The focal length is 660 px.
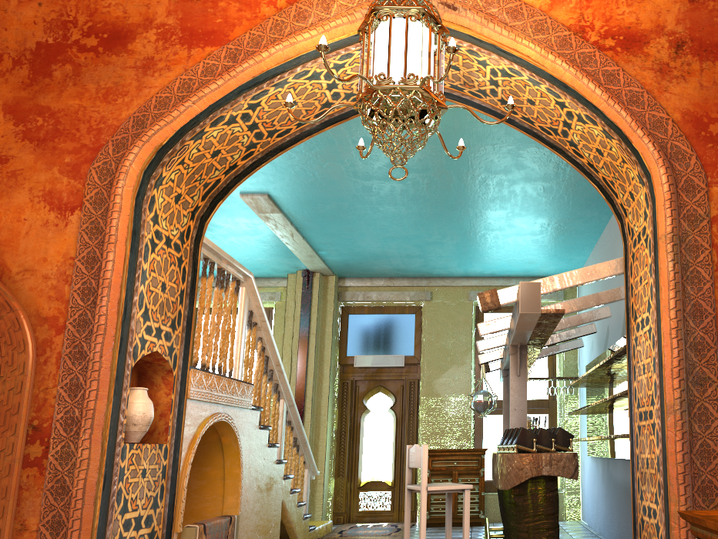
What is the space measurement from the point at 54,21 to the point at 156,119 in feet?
3.49

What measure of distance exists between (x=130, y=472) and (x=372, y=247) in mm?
6405

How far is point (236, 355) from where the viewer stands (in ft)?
23.2

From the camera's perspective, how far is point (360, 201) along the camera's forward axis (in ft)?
28.9

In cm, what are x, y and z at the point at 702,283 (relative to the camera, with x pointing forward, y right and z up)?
(403, 227, -8)

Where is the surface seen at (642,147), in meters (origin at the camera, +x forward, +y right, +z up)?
(4.34, 1.94, 0.87)

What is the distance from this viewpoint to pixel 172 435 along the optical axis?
542 centimetres

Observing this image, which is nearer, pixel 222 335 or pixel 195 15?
pixel 195 15

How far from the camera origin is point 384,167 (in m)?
7.74

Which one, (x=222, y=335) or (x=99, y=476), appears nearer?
(x=99, y=476)

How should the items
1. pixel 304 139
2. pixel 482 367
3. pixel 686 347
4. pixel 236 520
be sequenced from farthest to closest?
pixel 482 367, pixel 236 520, pixel 304 139, pixel 686 347

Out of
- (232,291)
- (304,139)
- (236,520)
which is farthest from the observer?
(232,291)

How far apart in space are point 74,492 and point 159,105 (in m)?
2.57

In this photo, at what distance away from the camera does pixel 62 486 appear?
4.44 meters

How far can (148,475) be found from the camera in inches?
199

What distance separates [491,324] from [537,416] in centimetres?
547

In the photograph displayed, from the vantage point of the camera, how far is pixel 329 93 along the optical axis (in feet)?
18.5

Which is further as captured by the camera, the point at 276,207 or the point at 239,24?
the point at 276,207

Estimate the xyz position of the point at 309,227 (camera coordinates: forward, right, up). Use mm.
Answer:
(9936, -682, 596)

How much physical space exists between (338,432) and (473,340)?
9.60 feet

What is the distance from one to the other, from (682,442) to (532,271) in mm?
8073

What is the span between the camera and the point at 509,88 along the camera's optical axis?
17.2ft

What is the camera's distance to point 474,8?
15.7 ft
